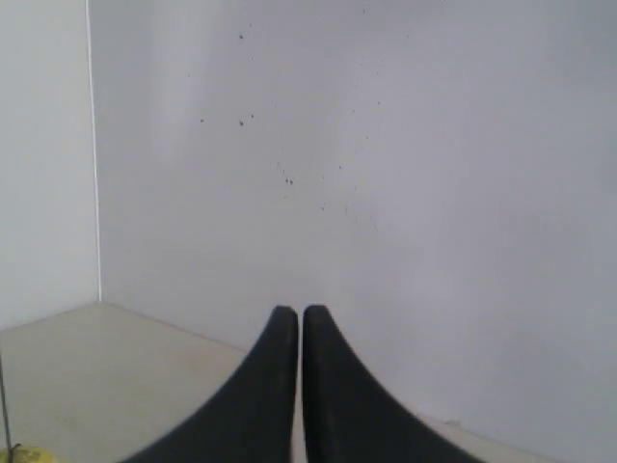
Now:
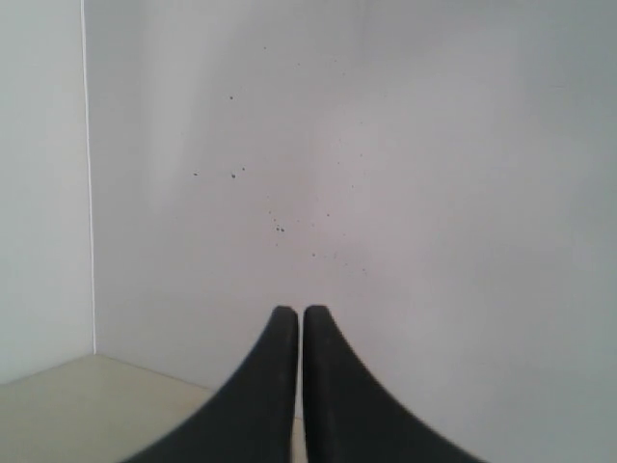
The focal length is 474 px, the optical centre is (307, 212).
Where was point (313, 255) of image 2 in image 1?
[323, 209]
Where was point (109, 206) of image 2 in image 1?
[113, 153]
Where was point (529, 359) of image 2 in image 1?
[545, 324]
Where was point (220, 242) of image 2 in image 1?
[227, 193]
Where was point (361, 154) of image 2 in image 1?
[378, 103]
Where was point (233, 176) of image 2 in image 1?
[241, 123]
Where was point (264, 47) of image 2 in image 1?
out of view
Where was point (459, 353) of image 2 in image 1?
[471, 315]
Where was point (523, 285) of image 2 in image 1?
[544, 248]
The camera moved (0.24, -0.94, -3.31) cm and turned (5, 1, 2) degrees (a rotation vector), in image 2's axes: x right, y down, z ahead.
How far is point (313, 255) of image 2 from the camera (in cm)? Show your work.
Match in image 1: (323, 209)
Lens distortion: small
Corrected for the turn = (323, 209) rotated by (-5, -1, -2) degrees = (315, 250)
Shift in y = 250 - 255 = -5 px, too small to triangulate
Depth ~ 73.7 cm
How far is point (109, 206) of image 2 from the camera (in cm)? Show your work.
Match in image 1: (113, 153)
Lens distortion: small
Corrected for the turn = (113, 153) rotated by (-5, -1, -2) degrees = (103, 201)
Shift in x = 103 - 109 = -6 px, too small to triangulate
Depth ~ 94.3 cm
